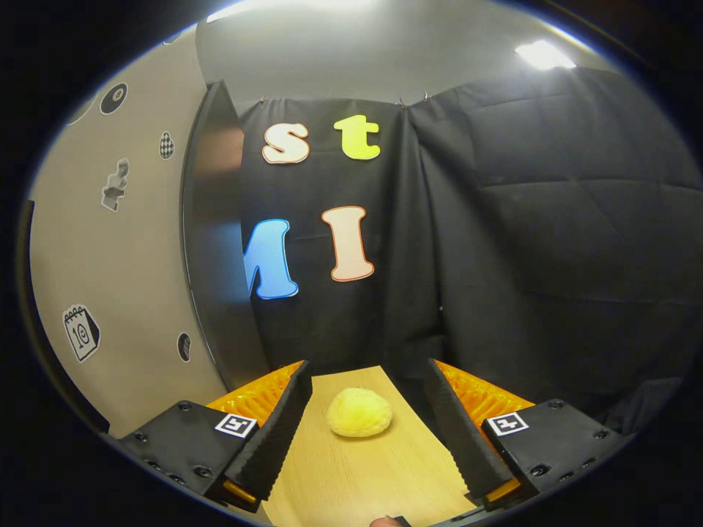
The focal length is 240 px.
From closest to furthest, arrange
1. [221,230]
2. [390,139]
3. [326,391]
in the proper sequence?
[221,230], [326,391], [390,139]

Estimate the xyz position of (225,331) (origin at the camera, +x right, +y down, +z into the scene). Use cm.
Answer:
(-25.1, 14.8, 39.3)

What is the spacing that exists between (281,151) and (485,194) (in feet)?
2.569

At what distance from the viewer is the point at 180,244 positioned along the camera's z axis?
0.282 meters

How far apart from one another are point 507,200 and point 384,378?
81.4cm

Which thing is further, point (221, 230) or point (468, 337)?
point (468, 337)

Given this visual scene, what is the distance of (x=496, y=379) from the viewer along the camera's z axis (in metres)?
0.626

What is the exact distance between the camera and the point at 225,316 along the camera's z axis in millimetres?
414

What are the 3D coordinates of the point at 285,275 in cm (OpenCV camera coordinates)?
(-22.6, 4.6, 77.9)

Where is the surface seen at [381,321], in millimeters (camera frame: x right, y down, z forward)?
(118, 267, 908)

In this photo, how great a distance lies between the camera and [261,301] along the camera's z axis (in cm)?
75.7

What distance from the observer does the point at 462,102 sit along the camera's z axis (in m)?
0.664

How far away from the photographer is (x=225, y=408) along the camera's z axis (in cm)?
7.7

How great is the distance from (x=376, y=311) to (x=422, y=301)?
192mm

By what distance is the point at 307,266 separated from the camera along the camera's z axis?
2.645 ft

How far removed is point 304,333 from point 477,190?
0.845 metres

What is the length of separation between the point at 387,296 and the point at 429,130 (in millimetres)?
843

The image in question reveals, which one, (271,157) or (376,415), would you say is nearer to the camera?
(376,415)

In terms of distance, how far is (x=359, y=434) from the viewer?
43.0 centimetres

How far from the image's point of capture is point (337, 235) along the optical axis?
836 mm

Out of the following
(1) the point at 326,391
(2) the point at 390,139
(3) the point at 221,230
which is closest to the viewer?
(3) the point at 221,230

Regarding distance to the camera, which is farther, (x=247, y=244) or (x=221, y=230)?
(x=247, y=244)

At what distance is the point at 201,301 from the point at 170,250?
11.0 centimetres
